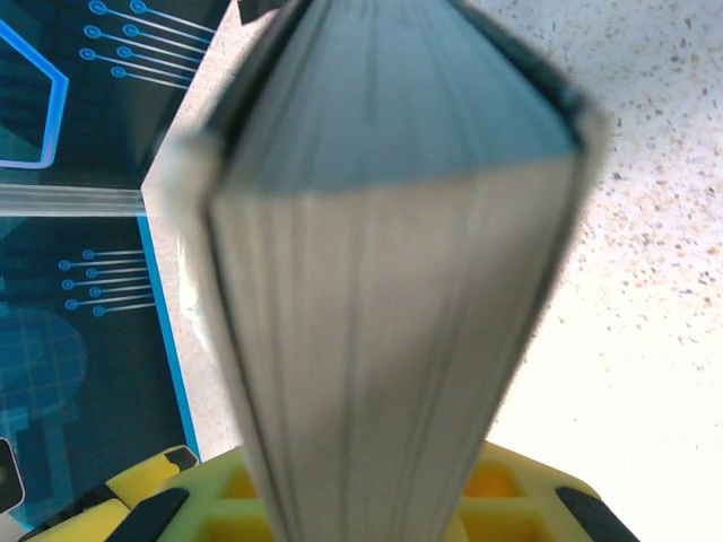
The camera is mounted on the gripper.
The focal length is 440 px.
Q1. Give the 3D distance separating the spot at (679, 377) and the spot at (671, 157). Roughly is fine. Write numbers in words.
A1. one hundred eleven millimetres

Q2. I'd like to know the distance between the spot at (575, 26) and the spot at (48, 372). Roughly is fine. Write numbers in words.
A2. eight hundred twenty-nine millimetres

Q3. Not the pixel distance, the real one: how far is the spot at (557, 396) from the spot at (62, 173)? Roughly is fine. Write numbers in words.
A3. eight hundred thirty-eight millimetres

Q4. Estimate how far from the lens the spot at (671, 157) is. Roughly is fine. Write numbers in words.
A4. two hundred seventeen millimetres

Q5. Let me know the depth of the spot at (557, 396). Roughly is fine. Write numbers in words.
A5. two hundred seventy millimetres

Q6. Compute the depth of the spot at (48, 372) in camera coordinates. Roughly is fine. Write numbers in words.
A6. seven hundred two millimetres

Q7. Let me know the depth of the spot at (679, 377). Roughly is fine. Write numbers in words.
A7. two hundred twenty-two millimetres

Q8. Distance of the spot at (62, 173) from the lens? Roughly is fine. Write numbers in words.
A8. seven hundred fifty-three millimetres

